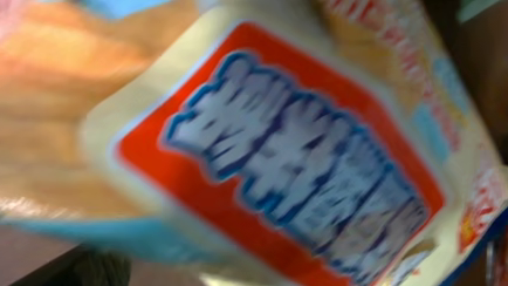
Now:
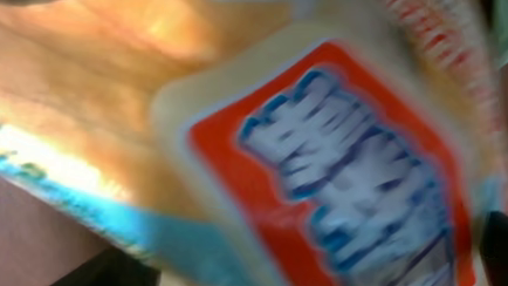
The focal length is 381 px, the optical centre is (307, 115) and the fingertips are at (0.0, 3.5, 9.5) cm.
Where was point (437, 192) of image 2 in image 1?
[363, 137]
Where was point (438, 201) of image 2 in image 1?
[369, 143]
